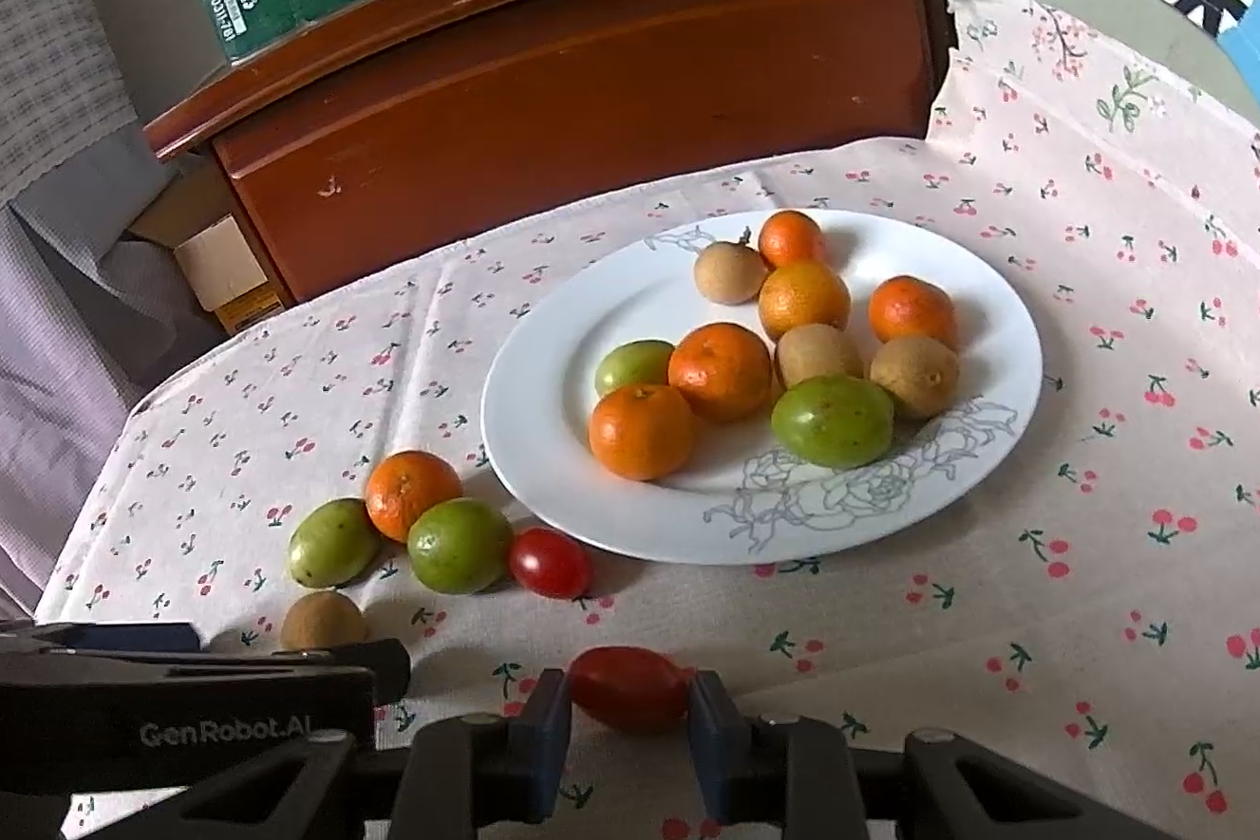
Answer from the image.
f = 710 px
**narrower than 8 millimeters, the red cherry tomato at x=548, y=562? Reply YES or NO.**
NO

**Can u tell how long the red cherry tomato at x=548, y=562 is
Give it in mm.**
25 millimeters

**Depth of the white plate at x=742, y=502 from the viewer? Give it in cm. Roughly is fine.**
20 centimeters

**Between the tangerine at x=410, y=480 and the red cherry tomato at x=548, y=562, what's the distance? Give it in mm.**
61 millimeters

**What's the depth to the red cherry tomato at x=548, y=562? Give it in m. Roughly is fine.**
0.20 meters

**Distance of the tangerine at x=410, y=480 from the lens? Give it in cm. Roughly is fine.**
22 centimeters

